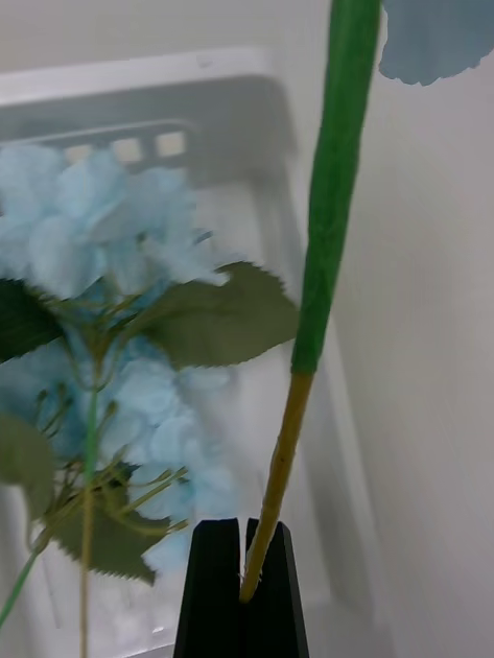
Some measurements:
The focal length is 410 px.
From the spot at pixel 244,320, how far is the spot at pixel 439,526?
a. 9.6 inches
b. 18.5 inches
a. 9.6 inches
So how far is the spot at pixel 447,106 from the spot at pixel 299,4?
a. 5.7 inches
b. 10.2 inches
a. 5.7 inches
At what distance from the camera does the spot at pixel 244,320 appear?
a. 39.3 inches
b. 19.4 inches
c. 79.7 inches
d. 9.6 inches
d. 9.6 inches
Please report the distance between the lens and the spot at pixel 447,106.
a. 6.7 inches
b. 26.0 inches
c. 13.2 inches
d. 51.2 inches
c. 13.2 inches
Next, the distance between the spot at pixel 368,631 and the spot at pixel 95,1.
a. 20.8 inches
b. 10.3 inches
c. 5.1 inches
a. 20.8 inches
